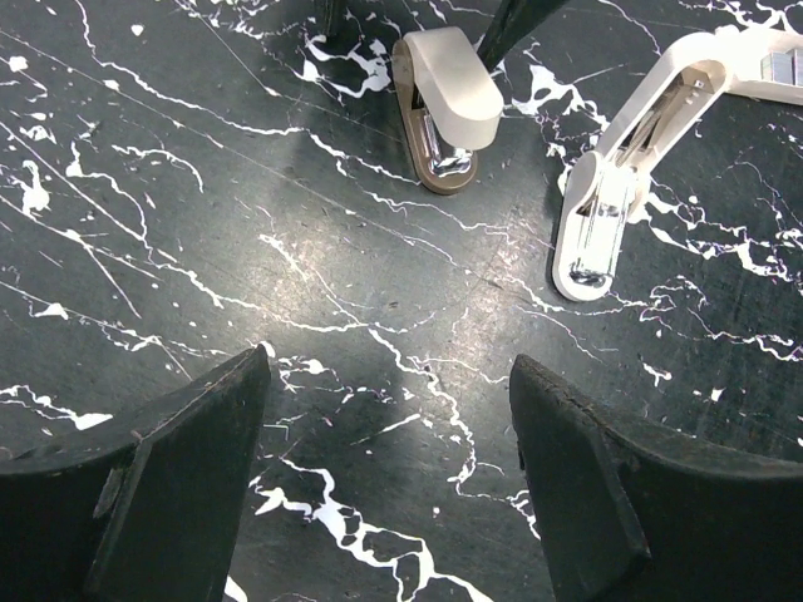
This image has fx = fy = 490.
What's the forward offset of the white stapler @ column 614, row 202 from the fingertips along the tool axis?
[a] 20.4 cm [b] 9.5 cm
[b] 9.5 cm

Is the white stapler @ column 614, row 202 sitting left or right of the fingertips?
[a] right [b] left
[a] right

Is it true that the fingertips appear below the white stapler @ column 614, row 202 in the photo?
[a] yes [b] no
[a] yes

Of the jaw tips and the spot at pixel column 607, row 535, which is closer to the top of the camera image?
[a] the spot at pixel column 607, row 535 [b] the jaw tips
[b] the jaw tips

